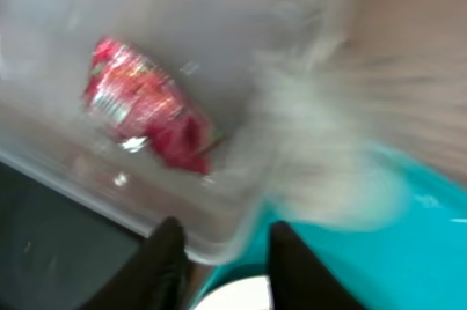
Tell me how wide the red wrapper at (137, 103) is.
0.069 m
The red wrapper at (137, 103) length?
0.125 m
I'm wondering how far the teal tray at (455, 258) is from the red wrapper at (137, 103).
0.268 m
